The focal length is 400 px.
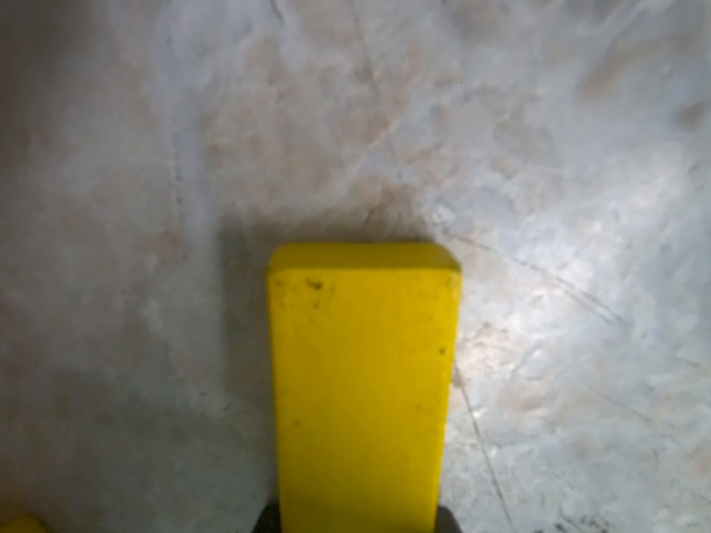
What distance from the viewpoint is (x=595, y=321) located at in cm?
8.1

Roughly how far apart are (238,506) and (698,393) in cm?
10.6

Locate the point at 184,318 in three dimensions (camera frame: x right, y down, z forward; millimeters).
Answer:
(-33, 10, 77)

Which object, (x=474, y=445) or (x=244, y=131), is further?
(x=474, y=445)

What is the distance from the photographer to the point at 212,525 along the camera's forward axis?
9.4 cm

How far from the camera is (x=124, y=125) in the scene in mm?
67

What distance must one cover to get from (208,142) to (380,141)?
0.094 ft

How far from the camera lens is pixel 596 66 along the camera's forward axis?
67mm

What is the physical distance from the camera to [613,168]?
0.072m

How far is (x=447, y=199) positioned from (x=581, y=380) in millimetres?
48

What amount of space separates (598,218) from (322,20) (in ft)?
0.188

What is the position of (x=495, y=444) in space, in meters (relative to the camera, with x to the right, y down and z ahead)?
(0.032, 0.038, 0.089)

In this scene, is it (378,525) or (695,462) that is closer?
(378,525)

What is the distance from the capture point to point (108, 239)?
0.237 feet

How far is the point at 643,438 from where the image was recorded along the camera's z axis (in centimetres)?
9.0

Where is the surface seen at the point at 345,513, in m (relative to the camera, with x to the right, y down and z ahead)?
(-0.002, 0.042, 0.071)

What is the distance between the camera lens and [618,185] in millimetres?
73

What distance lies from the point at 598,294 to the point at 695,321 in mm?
22

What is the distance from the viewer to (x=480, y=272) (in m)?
0.077
